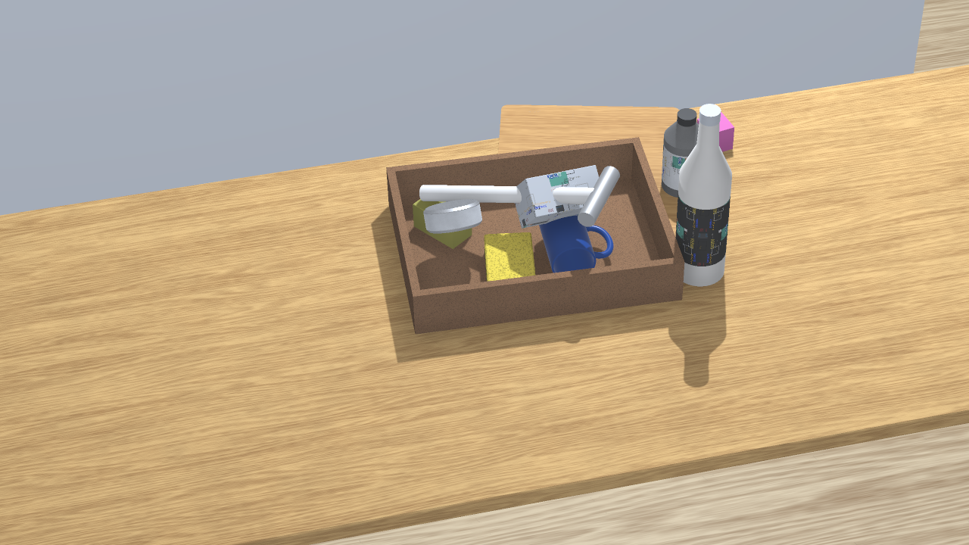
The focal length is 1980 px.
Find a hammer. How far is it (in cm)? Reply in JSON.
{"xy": [513, 194], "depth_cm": 295.2}
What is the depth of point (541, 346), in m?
2.873
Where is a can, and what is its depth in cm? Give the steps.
Position in the image: (453, 216)
Edge pixels: (424, 221), (480, 211)
Span in the image = √((480 - 424)² + (221 - 211)²) = 57 px
Real span ≈ 8.3 cm
Distance = focal length · real span / span in the image = 1980 · 8.3 / 57 = 288.3 cm
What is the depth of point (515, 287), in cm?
286.5
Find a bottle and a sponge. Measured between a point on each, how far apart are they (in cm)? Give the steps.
Bottle: at (704, 203), depth ≈ 285.1 cm
Sponge: at (509, 256), depth ≈ 295.8 cm
Offset in the image plane ≈ 29.0 cm
Depth offset = 295.8 - 285.1 = 10.7 cm
Distance = √(offset in the image plane² + depth offset²) = √(29.0² + 10.7²) = 30.9 cm
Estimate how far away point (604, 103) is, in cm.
370.8
